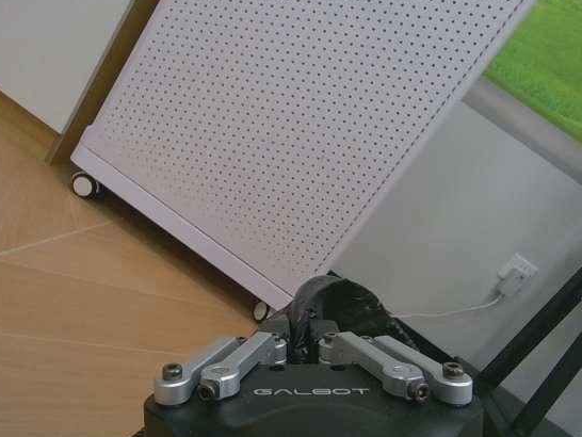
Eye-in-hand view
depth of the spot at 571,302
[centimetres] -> The depth is 112.9 centimetres.
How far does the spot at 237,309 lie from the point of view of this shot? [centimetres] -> Close to 86.5 centimetres.
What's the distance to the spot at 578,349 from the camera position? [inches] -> I'd estimate 39.1 inches.
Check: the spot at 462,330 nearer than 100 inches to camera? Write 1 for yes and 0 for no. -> 1
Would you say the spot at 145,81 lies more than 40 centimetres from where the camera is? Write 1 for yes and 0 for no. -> 1
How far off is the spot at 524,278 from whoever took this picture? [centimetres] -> 125.5 centimetres from the camera.
